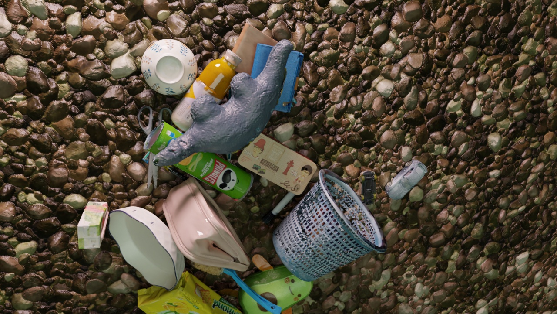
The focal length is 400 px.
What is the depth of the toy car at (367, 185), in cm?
101.2
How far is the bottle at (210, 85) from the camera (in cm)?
82.5
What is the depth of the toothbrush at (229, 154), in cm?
88.8
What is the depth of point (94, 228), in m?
0.80
